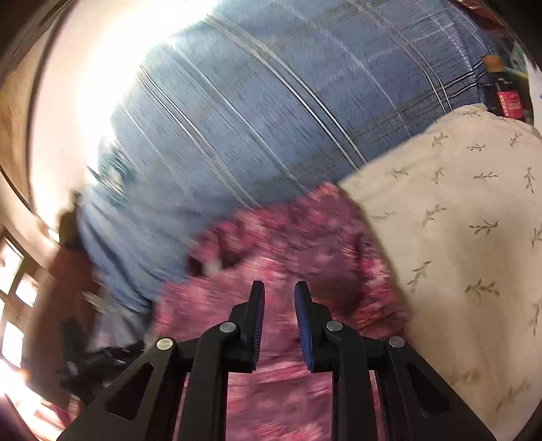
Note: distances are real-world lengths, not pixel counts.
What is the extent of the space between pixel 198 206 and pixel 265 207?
0.385ft

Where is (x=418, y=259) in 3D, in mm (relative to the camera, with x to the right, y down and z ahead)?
(103, 20, 122)

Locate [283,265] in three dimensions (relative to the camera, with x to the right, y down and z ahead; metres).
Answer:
(0.010, 0.035, 0.213)

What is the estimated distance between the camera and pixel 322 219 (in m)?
0.22

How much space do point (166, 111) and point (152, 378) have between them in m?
0.34

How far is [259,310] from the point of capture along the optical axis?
0.10 metres

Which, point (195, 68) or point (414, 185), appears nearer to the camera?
point (414, 185)

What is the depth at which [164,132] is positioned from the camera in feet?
0.91

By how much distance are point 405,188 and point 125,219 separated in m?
0.52

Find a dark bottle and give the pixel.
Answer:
(505, 92)

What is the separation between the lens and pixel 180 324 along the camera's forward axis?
11.48 inches

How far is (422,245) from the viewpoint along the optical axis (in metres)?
0.12

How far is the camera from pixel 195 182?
0.30 meters

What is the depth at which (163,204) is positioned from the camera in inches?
13.46

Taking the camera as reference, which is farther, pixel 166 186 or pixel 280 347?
pixel 166 186

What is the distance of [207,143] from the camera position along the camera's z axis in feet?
0.88

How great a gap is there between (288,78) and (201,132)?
0.14 meters

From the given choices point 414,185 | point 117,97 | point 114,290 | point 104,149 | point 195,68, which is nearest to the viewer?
point 414,185
